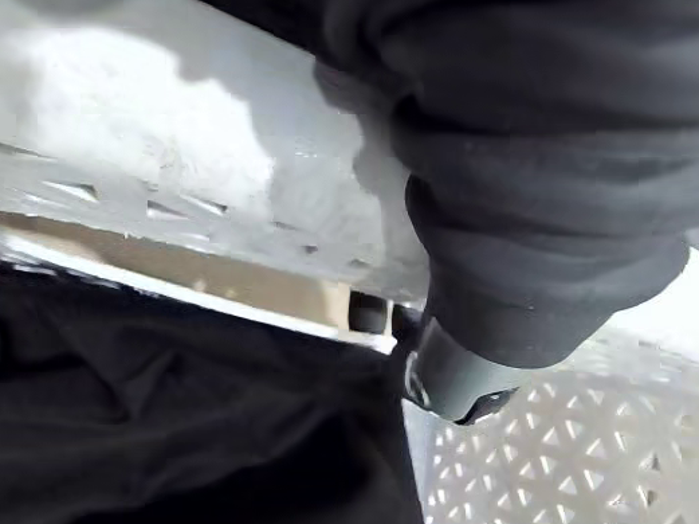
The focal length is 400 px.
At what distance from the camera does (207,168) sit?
0.068 meters

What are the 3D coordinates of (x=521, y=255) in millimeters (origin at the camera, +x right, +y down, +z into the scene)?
(26, -1, 62)

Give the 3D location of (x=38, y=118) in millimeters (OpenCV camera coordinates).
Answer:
(-51, -23, 67)

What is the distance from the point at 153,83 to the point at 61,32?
0.64 inches

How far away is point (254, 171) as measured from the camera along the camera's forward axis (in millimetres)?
69

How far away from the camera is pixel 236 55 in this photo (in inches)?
2.65

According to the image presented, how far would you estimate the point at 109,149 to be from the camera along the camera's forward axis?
0.218 ft

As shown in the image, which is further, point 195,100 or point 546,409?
point 546,409

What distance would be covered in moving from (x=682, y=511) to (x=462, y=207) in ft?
0.530

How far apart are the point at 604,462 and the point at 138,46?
0.666ft

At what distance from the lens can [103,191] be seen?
0.076m

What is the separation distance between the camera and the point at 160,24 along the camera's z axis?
0.066 metres

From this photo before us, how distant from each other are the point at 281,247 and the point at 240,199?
0.069 feet

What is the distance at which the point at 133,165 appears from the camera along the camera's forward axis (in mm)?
67

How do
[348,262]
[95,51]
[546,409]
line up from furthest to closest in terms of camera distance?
[546,409], [348,262], [95,51]

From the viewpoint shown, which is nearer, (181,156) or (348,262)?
(181,156)

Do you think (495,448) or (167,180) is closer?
(167,180)

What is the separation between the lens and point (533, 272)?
0.205 ft

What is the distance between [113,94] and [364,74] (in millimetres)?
40

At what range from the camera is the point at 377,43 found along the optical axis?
0.195ft

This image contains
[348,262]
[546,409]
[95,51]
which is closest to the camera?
[95,51]

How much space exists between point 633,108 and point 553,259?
23 millimetres

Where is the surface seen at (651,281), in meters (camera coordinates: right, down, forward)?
(0.049, 0.003, 0.066)
